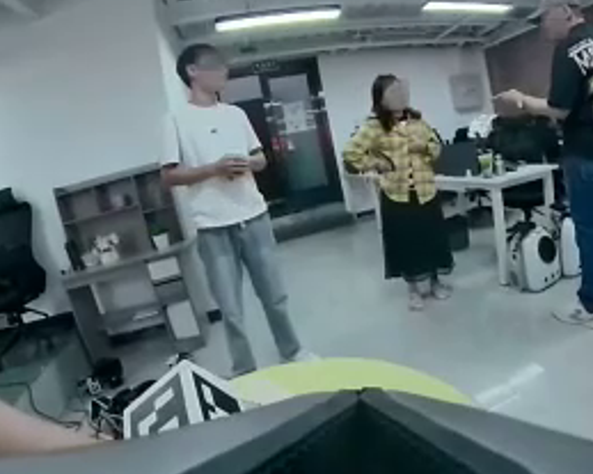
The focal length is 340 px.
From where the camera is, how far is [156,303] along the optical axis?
2.527m

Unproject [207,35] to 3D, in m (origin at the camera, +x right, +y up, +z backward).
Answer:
(-1.069, 2.231, -3.596)

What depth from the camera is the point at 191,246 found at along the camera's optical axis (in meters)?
2.438

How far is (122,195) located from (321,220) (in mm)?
2860

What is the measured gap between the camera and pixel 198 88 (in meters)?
1.523

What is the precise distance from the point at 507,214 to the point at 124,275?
3.729 m

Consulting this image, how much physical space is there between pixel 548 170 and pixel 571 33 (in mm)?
1062

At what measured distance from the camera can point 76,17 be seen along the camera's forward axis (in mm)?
2200

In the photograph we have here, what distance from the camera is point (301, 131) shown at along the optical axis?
4607mm

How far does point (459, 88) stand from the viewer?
4.559 meters

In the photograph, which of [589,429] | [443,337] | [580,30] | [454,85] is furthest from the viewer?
[454,85]

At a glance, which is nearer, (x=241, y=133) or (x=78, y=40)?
(x=241, y=133)

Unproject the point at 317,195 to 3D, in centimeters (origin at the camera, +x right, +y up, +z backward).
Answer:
(27.7, 57.0, -479.8)

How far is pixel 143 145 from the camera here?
2.432m

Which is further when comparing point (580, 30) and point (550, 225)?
point (550, 225)

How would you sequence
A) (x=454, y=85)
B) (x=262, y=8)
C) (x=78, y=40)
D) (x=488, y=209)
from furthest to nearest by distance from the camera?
1. (x=454, y=85)
2. (x=488, y=209)
3. (x=262, y=8)
4. (x=78, y=40)

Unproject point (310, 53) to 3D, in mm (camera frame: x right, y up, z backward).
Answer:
(118, 2397, -4241)

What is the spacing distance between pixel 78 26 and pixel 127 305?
6.856 feet

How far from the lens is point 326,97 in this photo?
4.414 metres

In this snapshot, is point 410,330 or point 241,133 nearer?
point 241,133

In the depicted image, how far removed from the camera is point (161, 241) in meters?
2.402

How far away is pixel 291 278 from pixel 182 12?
2.683 meters

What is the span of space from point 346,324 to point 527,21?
15.570 feet
